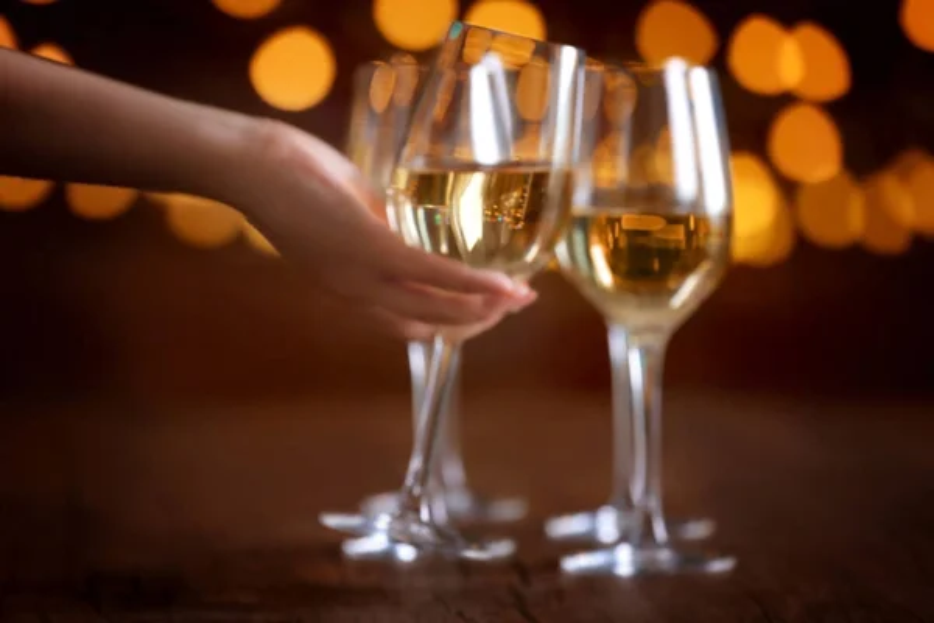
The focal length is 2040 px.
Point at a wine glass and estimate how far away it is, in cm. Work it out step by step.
Location: (477, 218)
Opposite edges: (416, 550), (509, 36)
Size in pixels = sqrt((509 - 416)^2 + (550 - 36)^2) = 522 px
Real size ≈ 20.3 cm
Depth = focal length * real size / size in pixels = 2040 * 20.3 / 522 = 79.3 cm
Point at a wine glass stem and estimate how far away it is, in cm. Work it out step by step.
Location: (648, 435)
Opposite edges: (645, 332), (649, 544)
Size in pixels = sqrt((649 - 645)^2 + (544 - 332)^2) = 212 px
Real size ≈ 8.8 cm
Depth = focal length * real size / size in pixels = 2040 * 8.8 / 212 = 84.7 cm
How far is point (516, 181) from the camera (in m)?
0.783
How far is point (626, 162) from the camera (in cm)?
85.2
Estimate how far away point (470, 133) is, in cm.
79.0
